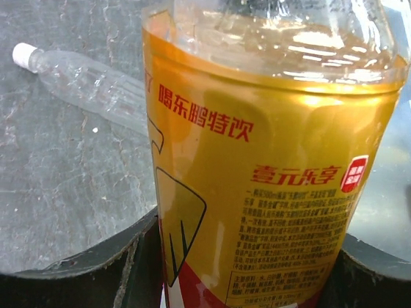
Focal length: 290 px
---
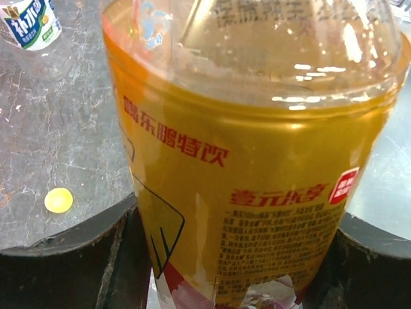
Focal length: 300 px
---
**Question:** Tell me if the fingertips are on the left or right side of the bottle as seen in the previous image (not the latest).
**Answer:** right

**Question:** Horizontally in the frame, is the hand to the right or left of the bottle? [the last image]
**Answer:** right

